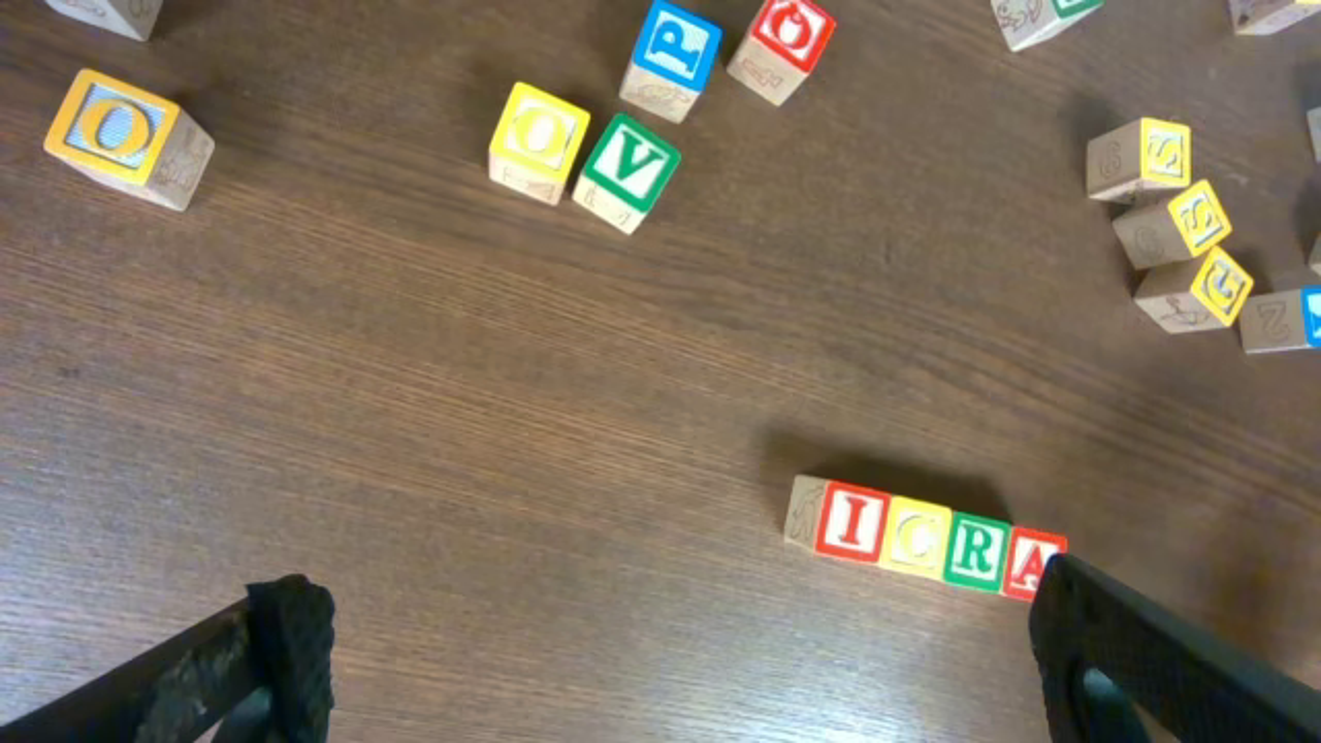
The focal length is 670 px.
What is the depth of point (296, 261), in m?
0.254
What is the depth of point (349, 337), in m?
0.258
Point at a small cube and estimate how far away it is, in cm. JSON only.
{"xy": [543, 122], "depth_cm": 25.0}
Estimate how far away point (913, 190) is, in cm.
32.3
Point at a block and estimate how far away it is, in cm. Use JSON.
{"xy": [120, 135], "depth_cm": 21.6}
